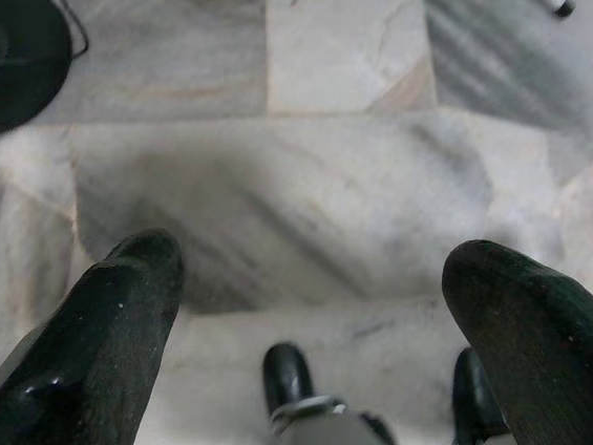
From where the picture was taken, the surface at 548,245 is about 28 inches away.
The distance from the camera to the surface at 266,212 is 27 inches.
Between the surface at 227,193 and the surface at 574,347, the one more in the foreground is the surface at 574,347.
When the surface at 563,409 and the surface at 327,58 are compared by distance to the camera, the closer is the surface at 563,409.
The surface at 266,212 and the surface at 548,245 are 19 inches apart.
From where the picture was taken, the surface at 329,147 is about 28 inches away.
